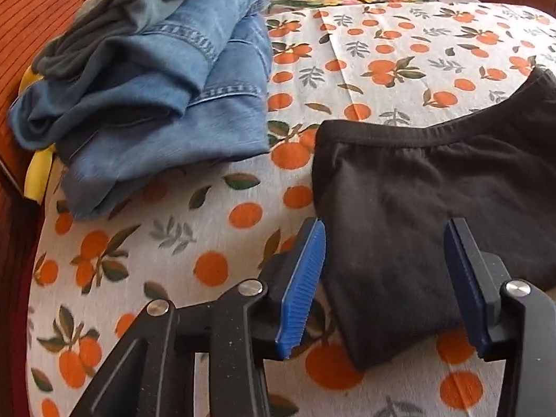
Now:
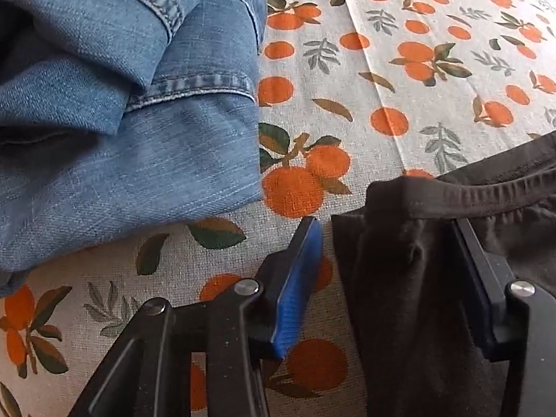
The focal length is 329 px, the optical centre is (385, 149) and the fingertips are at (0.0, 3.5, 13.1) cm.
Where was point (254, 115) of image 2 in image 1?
[262, 106]
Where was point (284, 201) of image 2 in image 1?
[285, 161]
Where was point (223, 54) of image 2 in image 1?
[242, 75]
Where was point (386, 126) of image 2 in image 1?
[354, 114]
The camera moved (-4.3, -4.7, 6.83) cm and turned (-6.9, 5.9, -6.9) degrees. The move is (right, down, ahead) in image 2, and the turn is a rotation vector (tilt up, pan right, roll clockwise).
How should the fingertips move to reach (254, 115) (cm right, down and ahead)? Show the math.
In image 1: (262, 106)
Lens distortion: small
With the camera's turn undone = (262, 106) rotated by (6.9, -5.9, 6.9) degrees = (227, 44)
Disparity in y = 44 − 115 = -71 px
Pixels from centre = 44 − 149 = -105 px
Depth = (focal length × move down − pixels from centre × move ahead) / disparity = (329 × (-4.7) − (-105) × 6.83) / (-71) = (-1546.3 − (-717.15)) / (-71) = -829.15 / (-71) = 11.7 cm
Right of the camera ≈ -4.9 cm
Down from the camera ≈ -1.3 cm
From the fingertips = (right, down, depth) − fingertips = (-4.9, -1.3, 11.7) − (0.0, 3.5, 13.1) = (-4.9, -4.8, -1.4) cm
Between the fingers? no
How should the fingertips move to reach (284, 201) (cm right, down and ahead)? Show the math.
In image 1: (285, 161)
Lens distortion: small
With the camera's turn undone = (285, 161) rotated by (6.9, -5.9, 6.9) degrees = (248, 106)
Disparity in y = 106 − 201 = -95 px
Pixels from centre = 106 − 149 = -43 px
Depth = (focal length × move down − pixels from centre × move ahead) / disparity = (329 × (-4.7) − (-43) × 6.83) / (-95) = (-1546.3 − (-293.69)) / (-95) = -1252.61 / (-95) = 13.2 cm
Right of the camera ≈ -4.2 cm
Down from the camera ≈ 2.2 cm
From the fingertips = (right, down, depth) − fingertips = (-4.2, 2.2, 13.2) − (0.0, 3.5, 13.1) = (-4.2, -1.3, 0.1) cm
Between the fingers? maybe
